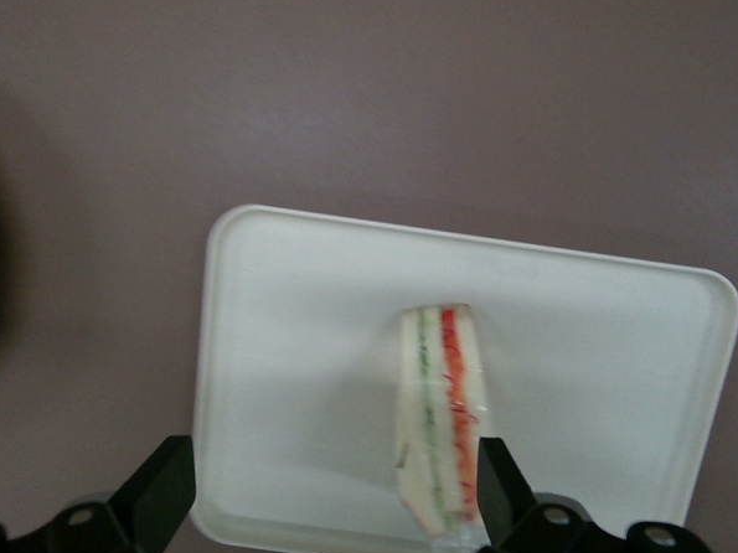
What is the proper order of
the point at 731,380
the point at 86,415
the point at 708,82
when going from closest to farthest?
the point at 708,82 < the point at 731,380 < the point at 86,415

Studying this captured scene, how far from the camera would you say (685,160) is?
328 millimetres

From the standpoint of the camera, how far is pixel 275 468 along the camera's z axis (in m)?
0.37

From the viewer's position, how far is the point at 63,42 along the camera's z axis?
33.5 cm

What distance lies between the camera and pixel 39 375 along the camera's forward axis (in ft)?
1.21

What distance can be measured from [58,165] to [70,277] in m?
0.08

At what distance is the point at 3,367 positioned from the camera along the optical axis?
0.37 metres

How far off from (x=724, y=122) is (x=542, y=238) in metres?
0.14

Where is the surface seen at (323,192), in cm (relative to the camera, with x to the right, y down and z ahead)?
(-3.2, -5.9, 34.1)

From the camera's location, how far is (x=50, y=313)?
1.187 ft

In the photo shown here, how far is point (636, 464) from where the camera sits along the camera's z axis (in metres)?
0.36

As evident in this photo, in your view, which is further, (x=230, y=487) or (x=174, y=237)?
(x=230, y=487)

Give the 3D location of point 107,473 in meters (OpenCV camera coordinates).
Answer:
(-0.208, 0.156, 0.379)

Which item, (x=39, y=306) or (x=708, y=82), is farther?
(x=39, y=306)

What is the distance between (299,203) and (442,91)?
0.409 feet

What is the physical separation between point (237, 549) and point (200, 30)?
1.286 feet

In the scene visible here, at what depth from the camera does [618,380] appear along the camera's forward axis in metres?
0.35
